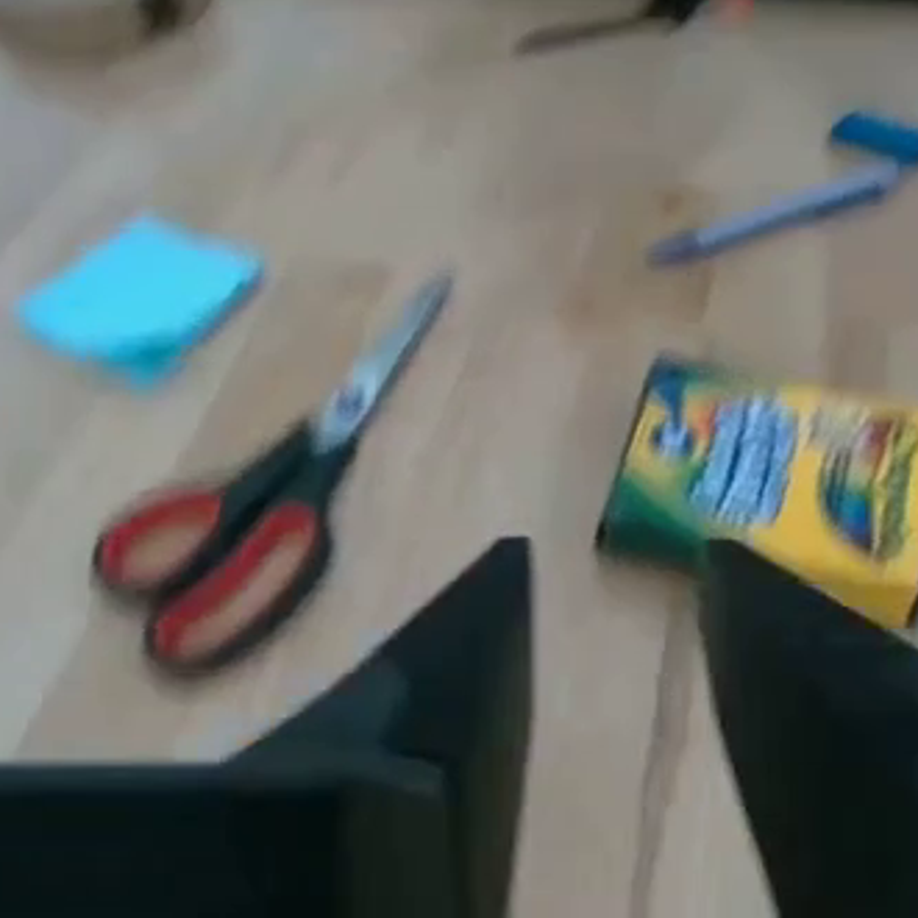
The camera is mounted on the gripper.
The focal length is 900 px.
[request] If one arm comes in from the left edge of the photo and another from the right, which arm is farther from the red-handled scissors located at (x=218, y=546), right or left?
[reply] right
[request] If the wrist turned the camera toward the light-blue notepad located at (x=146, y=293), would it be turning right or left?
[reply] left
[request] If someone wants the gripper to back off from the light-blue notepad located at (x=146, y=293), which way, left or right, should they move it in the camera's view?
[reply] right
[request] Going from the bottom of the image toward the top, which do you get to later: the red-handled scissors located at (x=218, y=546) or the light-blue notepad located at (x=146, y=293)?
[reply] the light-blue notepad
